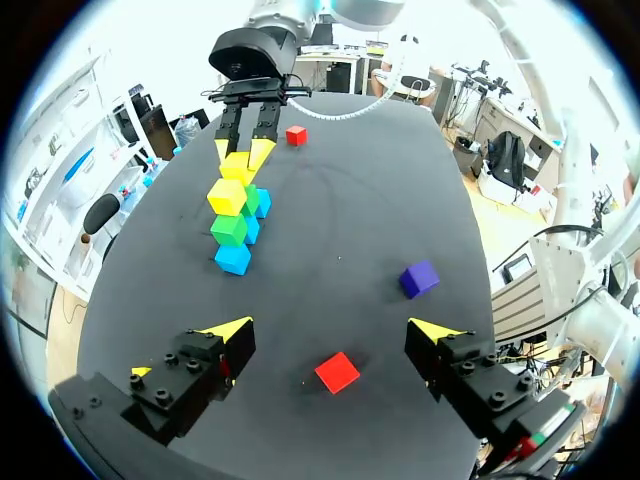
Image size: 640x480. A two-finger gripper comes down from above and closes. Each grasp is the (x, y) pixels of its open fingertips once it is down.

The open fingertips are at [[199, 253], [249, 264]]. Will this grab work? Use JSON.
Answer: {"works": false, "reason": "slips"}

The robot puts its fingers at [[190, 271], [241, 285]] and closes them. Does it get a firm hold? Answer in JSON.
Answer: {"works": false, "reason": "misses"}

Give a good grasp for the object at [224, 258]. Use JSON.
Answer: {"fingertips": [[202, 222], [258, 175]]}

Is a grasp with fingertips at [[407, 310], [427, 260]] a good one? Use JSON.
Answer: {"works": true}

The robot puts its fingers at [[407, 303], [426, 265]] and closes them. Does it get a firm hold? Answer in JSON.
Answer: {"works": true}

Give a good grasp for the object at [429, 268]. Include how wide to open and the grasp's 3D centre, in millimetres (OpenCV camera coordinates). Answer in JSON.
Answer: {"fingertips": [[400, 311], [429, 257]], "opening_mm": 84, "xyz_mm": [103, 45, 233]}

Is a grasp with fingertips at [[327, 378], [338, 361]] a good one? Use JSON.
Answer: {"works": false, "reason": "too_narrow"}

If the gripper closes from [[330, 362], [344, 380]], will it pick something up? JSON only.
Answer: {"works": false, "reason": "too_narrow"}

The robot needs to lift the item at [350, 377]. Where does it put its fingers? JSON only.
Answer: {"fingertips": [[314, 386], [357, 357]]}

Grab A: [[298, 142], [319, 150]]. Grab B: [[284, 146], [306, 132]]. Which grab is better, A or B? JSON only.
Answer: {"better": "B", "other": "finger_hits_object"}

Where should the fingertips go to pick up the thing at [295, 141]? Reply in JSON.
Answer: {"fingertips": [[284, 134], [309, 144]]}

